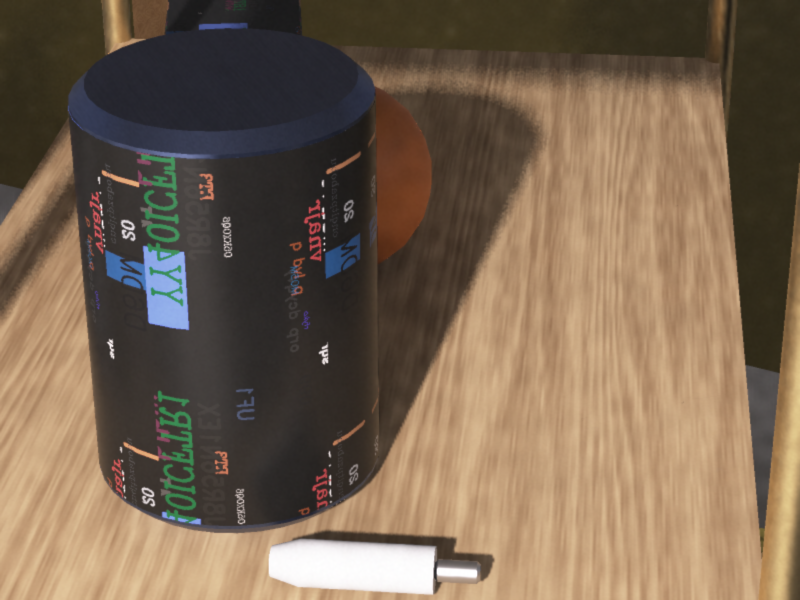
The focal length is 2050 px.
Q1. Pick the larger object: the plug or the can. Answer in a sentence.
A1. Taking the plug and the can at their real sizes, the bigger is the can.

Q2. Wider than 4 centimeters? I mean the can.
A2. Yes

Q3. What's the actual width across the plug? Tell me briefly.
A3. Edge to edge, the plug spans 1.1 centimeters.

